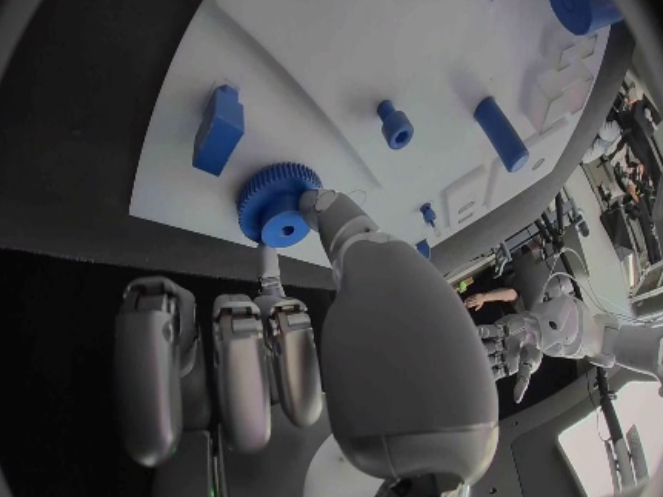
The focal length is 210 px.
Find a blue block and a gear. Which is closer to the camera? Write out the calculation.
Blue block: pixel (217, 128), depth: about 5.9 cm
Gear: pixel (277, 206), depth: about 12.1 cm
Comparison: 5.9 < 12.1
Answer: blue block
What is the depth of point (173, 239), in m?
0.138
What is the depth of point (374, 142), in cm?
10.5
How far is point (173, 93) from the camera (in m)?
0.060
